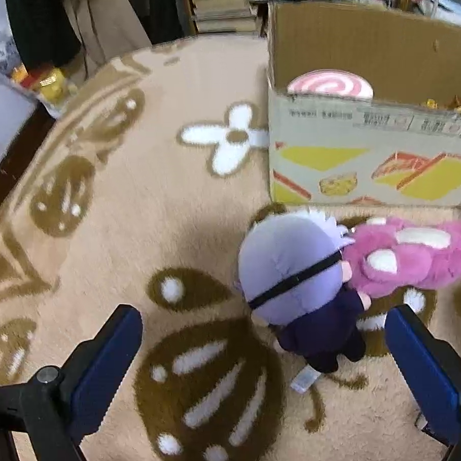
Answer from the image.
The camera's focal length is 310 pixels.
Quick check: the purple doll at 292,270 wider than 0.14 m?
No.
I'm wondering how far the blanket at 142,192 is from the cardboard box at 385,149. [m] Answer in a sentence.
The real-world distance between the cardboard box at 385,149 and the blanket at 142,192 is approximately 0.204 m.
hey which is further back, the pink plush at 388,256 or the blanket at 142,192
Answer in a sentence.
Of the pink plush at 388,256 and the blanket at 142,192, the more remote from the camera is the blanket.
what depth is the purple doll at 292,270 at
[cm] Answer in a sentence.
The purple doll at 292,270 appears at a camera distance of 17.7 cm.
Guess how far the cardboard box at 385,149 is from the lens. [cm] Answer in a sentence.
The cardboard box at 385,149 sits 18.8 cm from the camera.
